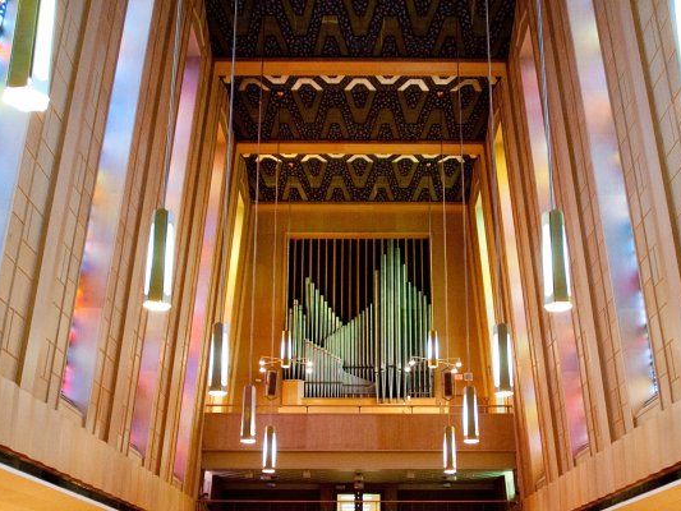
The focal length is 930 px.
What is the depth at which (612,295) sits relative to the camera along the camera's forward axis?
8832 millimetres

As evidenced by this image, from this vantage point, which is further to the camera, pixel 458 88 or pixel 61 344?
pixel 458 88

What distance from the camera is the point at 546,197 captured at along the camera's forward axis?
11442 mm

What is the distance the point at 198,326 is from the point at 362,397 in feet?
13.5

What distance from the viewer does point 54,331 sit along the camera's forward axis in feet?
25.7

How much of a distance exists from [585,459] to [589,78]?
4270 mm

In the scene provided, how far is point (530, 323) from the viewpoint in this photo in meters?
12.4

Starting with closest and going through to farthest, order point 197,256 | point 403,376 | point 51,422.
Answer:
point 51,422, point 197,256, point 403,376

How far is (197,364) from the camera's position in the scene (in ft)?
46.3

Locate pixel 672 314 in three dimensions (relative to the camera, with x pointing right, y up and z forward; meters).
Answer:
(2.58, -0.46, 7.18)

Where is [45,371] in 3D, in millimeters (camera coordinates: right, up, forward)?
(-2454, -962, 7770)

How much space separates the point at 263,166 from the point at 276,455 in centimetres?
572

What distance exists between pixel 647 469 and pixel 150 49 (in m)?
6.40

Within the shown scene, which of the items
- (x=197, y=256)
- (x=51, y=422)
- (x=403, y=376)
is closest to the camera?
(x=51, y=422)

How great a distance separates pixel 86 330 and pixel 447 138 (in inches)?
336

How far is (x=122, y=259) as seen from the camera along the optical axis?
9.56 meters

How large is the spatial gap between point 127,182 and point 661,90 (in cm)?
517

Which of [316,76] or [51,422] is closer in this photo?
[51,422]

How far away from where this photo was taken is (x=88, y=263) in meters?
9.19

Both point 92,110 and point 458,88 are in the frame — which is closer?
point 92,110

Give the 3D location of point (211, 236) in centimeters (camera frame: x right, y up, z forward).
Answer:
(-196, 28, 1413)

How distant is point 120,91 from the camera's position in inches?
381

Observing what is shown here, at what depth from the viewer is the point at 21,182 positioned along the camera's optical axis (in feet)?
22.0
